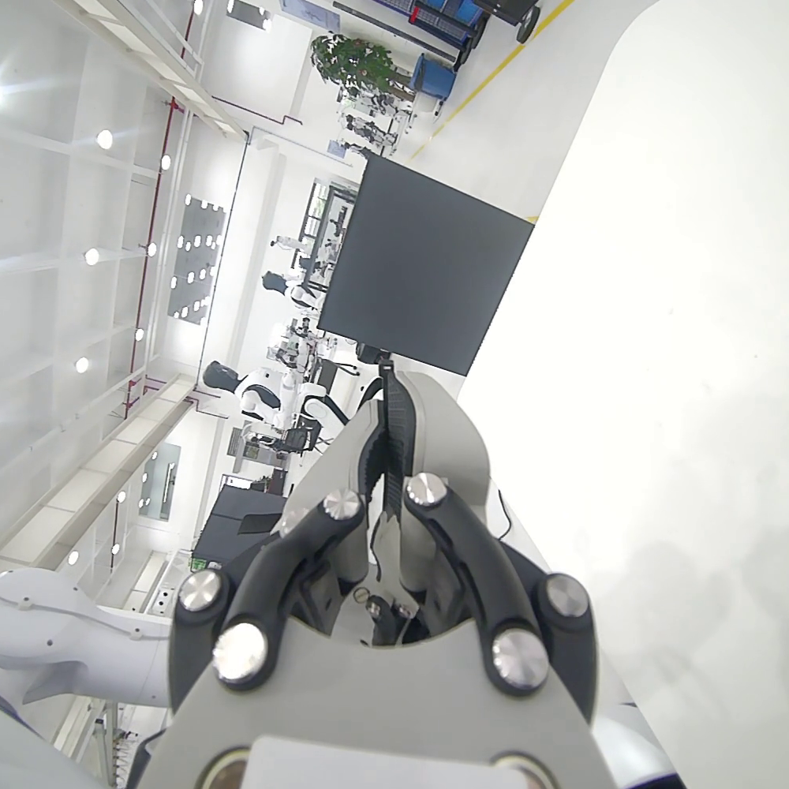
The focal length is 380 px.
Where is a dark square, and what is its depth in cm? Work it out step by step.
Location: (428, 269)
Edges: (381, 350), (453, 188)
Size in the image = sqrt((453 - 381)**2 + (350 - 188)**2) = 177 px
Actual size ~ 69.9 cm
Depth = focal length * actual size / size in the image = 380 * 69.9 / 177 = 150.1 cm
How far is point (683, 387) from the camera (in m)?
0.28
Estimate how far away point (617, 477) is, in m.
0.31
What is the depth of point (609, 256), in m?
0.39
